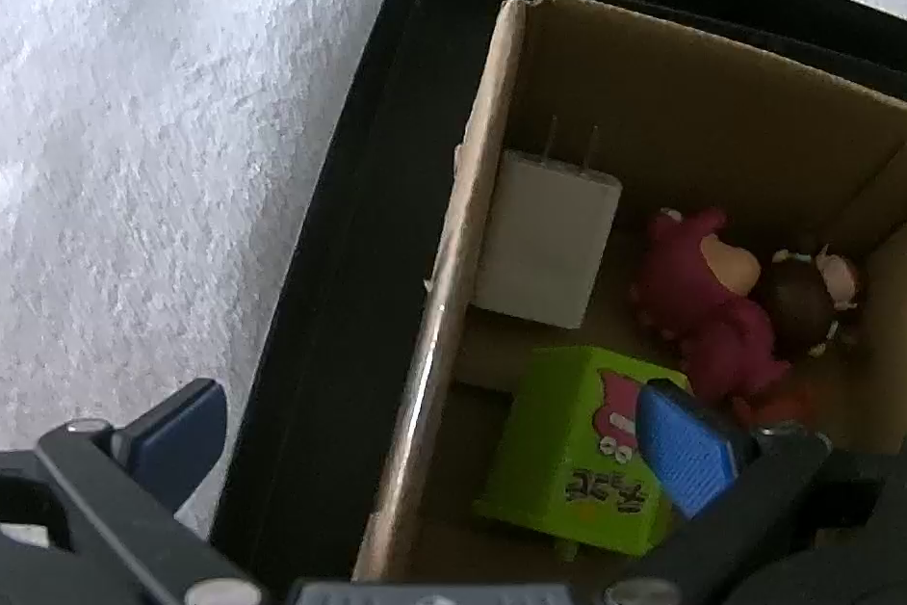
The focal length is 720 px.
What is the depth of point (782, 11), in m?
0.281
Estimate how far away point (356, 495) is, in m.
0.190
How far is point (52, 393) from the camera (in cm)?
20.2
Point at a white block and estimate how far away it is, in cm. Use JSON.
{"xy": [550, 212], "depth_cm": 19.1}
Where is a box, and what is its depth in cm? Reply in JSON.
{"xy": [813, 160], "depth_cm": 18.0}
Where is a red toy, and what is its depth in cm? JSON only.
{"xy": [694, 281], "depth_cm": 19.0}
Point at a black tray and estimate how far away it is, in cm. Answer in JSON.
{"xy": [321, 411], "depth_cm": 20.1}
